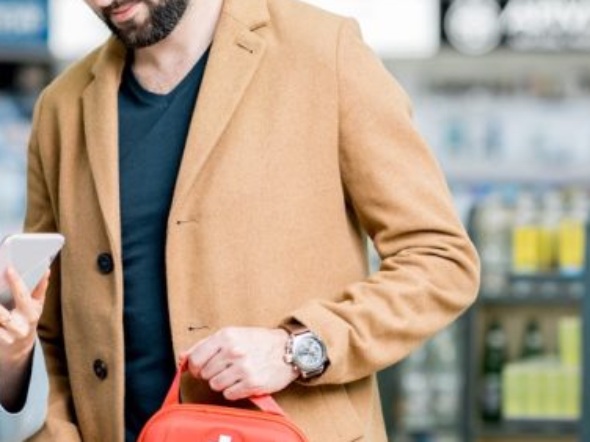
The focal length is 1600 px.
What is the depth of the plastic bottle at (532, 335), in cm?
629.3
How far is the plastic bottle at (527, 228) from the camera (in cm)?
606.2
